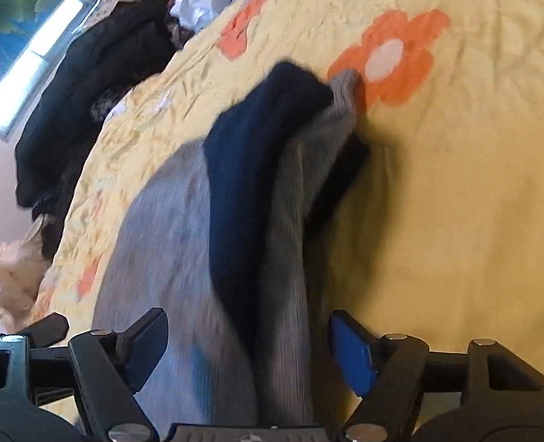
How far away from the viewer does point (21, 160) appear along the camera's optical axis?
997mm

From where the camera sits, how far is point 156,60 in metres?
0.891

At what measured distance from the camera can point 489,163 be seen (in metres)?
0.148

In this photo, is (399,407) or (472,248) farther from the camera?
(472,248)

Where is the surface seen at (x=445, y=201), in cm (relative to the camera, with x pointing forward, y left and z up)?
(16.0, -7.4, 0.8)

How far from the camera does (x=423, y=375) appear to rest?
79 millimetres

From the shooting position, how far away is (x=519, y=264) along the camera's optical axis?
0.120m

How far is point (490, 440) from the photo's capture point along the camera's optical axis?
2.04 inches

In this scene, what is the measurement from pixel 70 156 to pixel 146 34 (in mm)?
392

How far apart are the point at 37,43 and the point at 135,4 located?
5.590ft

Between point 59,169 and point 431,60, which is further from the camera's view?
point 59,169

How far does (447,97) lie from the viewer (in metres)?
0.184

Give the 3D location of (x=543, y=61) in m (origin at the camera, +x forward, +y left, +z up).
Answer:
(0.143, -0.125, 0.072)

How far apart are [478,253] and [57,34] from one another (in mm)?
2772

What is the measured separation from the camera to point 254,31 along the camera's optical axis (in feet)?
1.496

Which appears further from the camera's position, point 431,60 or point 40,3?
point 40,3

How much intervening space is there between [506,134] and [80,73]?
3.316 ft

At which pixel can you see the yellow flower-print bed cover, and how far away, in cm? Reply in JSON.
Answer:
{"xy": [498, 184], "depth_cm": 14.1}
